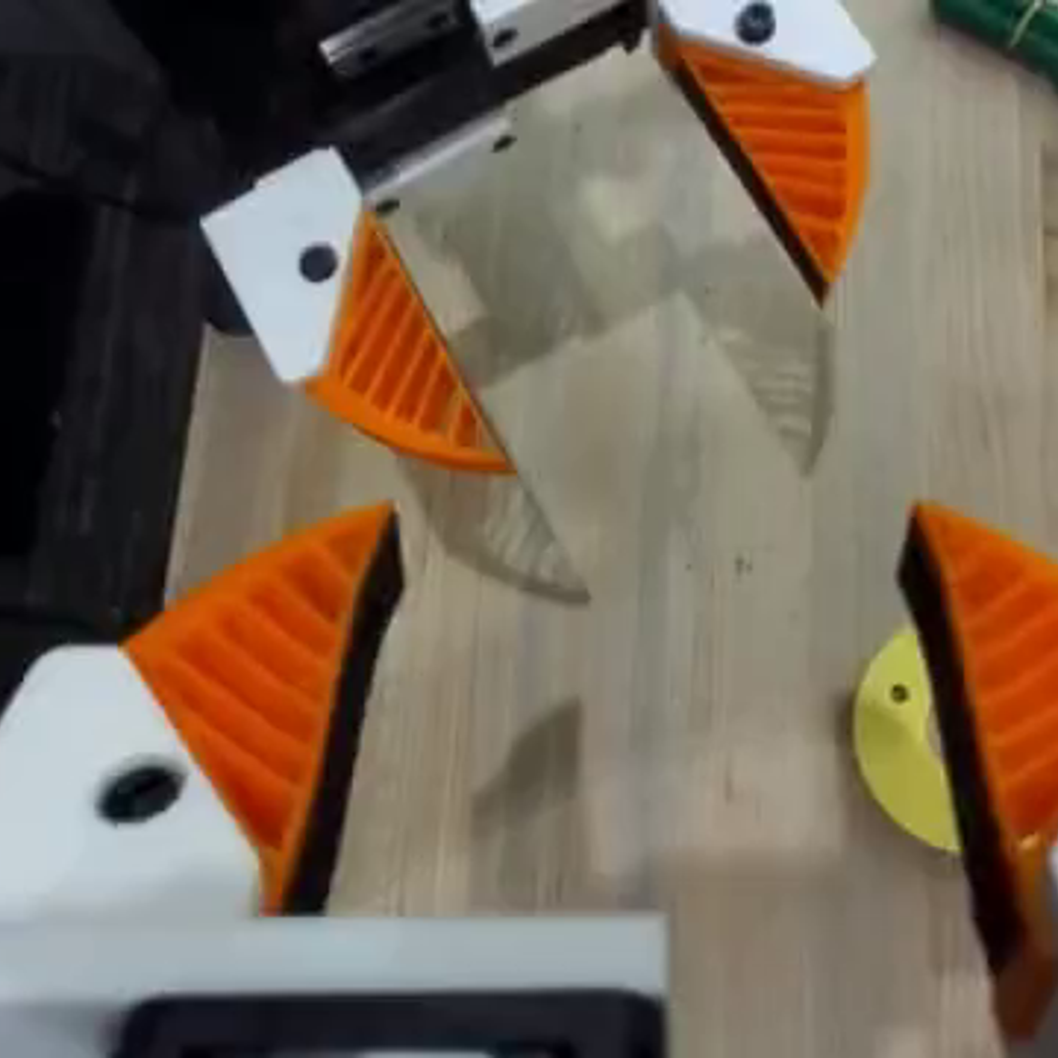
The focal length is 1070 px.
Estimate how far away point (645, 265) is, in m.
0.47
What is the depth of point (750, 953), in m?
0.40
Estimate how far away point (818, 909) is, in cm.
39.8
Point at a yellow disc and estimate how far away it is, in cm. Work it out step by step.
Location: (900, 765)
Opposite edges: (879, 649), (915, 837)
Span in pixels = √((915 - 879)² + (837 - 649)²) = 191 px
Real span ≈ 6.8 cm
Distance = focal length · real span / span in pixels = 1070 · 6.8 / 191 = 38.1 cm
